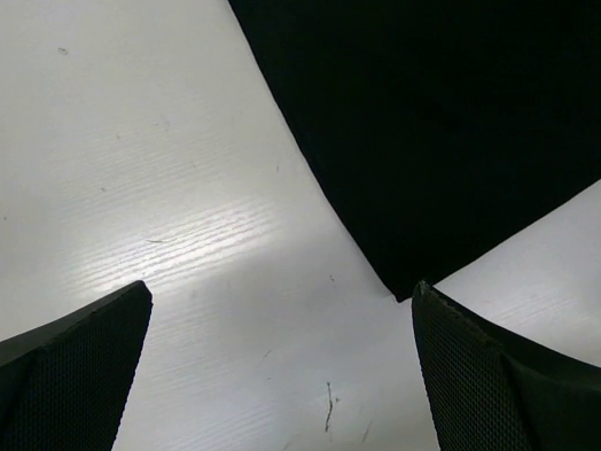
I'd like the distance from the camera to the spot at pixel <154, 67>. 36.7 cm
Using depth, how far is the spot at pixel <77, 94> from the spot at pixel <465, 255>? 34.5 cm
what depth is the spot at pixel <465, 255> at 38.5 cm
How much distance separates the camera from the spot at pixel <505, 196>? 39.1 cm
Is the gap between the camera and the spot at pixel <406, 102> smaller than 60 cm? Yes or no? Yes
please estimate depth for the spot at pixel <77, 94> 35.8 cm
